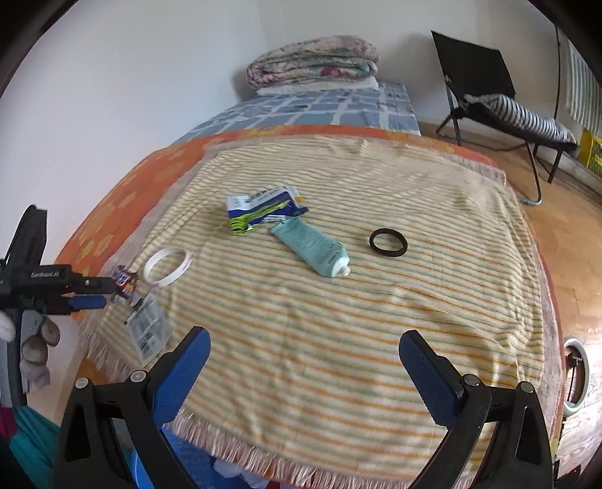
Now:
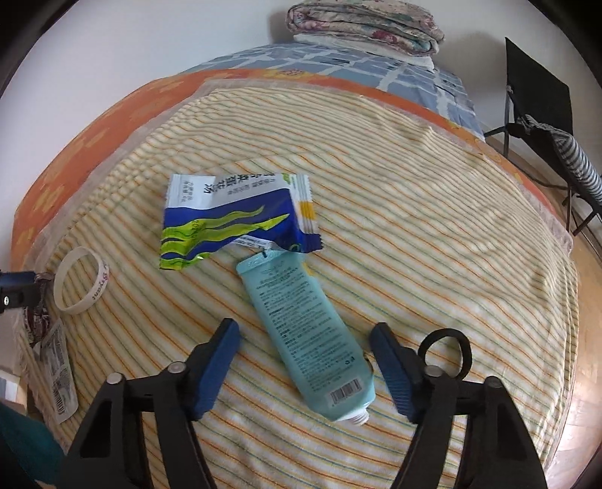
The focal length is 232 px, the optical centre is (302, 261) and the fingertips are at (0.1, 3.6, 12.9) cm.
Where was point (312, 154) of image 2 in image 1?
[295, 177]
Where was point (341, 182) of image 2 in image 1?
[313, 186]
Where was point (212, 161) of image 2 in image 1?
[241, 192]
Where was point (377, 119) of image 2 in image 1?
[330, 147]
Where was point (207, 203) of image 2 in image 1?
[248, 206]
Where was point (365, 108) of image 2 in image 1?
[321, 142]
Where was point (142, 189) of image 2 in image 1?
[199, 214]
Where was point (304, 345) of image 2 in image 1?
[311, 246]
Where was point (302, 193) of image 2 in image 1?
[294, 194]
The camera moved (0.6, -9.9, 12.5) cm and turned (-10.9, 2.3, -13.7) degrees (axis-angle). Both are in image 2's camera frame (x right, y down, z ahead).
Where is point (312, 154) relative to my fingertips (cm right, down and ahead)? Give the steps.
Same point in image 1: (295, 177)
Lens distortion: small
Without the rotation = (295, 177) rotated by (10.9, -2.3, 13.7) degrees = (312, 123)
Disparity in y = 123 − 154 = -31 px
Pixels from centre = 123 − 261 = -138 px
Depth = (focal length × move down − pixels from centre × move ahead) ÷ disparity = (232 × (-9.9) − (-138) × 12.5) ÷ (-31) = (-2296.8 − (-1725)) ÷ (-31) = -571.8 ÷ (-31) = 18.4 cm
Right of the camera ≈ 0.8 cm
Down from the camera ≈ -9.2 cm
From the fingertips = (right, down, depth) − fingertips = (0.8, -9.2, 18.4) − (0.1, 3.6, 12.9) = (0.7, -12.8, 5.5) cm
Between the fingers? no
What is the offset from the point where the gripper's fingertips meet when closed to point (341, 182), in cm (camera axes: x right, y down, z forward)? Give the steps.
Same point in image 1: (313, 186)
Lens distortion: small
Without the rotation = (313, 186) rotated by (10.9, -2.3, 13.7) degrees = (329, 138)
Disparity in y = 138 − 182 = -44 px
Pixels from centre = 138 − 261 = -123 px
Depth = (focal length × move down − pixels from centre × move ahead) ÷ disparity = (232 × (-9.9) − (-123) × 12.5) ÷ (-44) = (-2296.8 − (-1537.5)) ÷ (-44) = -759.3 ÷ (-44) = 17.3 cm
Right of the camera ≈ 3.0 cm
Down from the camera ≈ -6.2 cm
From the fingertips = (right, down, depth) − fingertips = (3.0, -6.2, 17.3) − (0.1, 3.6, 12.9) = (2.9, -9.8, 4.4) cm
Between the fingers? no
